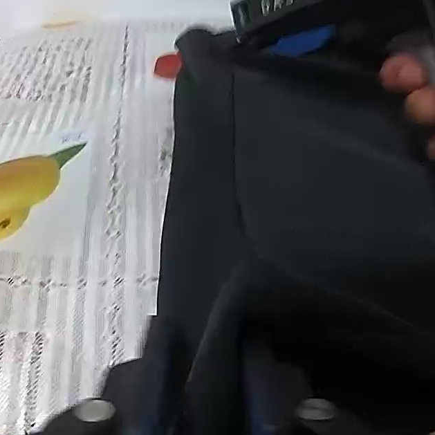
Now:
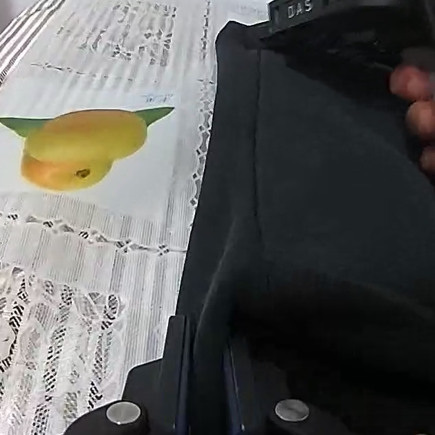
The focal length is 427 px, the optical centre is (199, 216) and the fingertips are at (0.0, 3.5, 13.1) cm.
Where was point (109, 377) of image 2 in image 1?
[39, 405]
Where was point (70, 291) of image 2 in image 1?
[2, 333]
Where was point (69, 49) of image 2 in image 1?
out of view
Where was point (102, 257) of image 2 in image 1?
[26, 299]
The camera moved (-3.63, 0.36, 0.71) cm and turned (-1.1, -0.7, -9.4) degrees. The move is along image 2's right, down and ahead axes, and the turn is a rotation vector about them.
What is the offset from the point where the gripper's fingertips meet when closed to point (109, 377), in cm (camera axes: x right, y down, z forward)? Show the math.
Match in image 1: (39, 405)
Lens distortion: too large to triangulate
Depth by eye ≈ 12.6 cm
Right of the camera ≈ -2.9 cm
Down from the camera ≈ 5.1 cm
Offset = (right, down, depth) − fingertips = (-2.9, 5.1, 12.6) − (0.0, 3.5, 13.1) = (-2.9, 1.6, -0.5) cm
Between the fingers? maybe
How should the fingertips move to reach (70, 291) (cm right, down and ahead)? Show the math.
Match in image 1: (2, 333)
Lens distortion: too large to triangulate
Depth by eye ≈ 14.3 cm
Right of the camera ≈ -4.5 cm
Down from the camera ≈ 2.6 cm
Offset = (right, down, depth) − fingertips = (-4.5, 2.6, 14.3) − (0.0, 3.5, 13.1) = (-4.5, -0.9, 1.2) cm
Between the fingers? maybe
